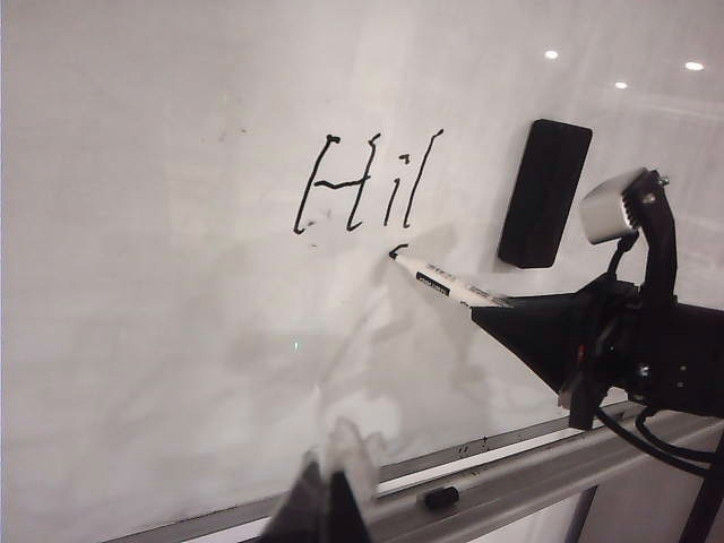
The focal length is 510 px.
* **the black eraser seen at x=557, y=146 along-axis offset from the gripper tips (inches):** 13.9
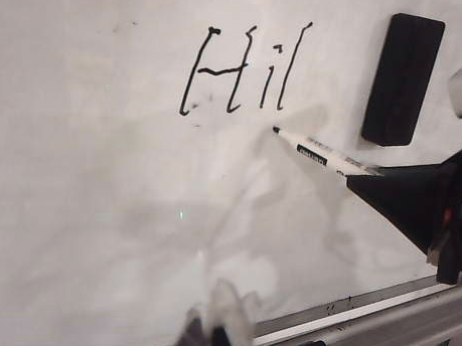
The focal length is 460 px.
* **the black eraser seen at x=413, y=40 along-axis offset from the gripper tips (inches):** 13.9
